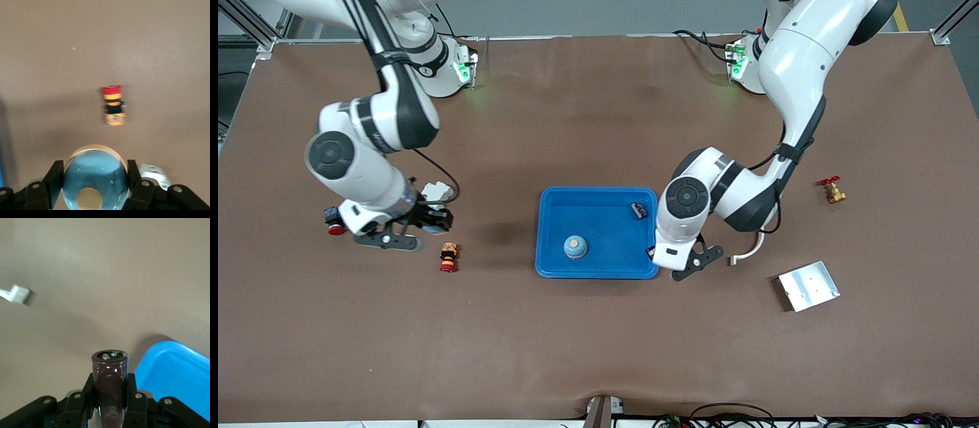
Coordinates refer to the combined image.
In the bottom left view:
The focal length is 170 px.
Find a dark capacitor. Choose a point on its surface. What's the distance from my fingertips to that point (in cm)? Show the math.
Where the fingertips would meet: pixel (112, 389), depth ≈ 16.4 cm
Dark capacitor: pixel (110, 387), depth ≈ 12.8 cm
Ahead = object depth - fingertip depth = 12.8 - 16.4 = -3.6 cm
Right of the fingertips ≈ 0.1 cm
Down from the fingertips ≈ -1.5 cm
Straight-line distance = √(ahead² + right² + down²) = √((-3.6)² + 0.1² + (-1.5)²) = 3.9 cm
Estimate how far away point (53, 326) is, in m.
0.267
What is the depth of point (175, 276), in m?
0.242
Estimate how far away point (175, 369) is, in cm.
25.6
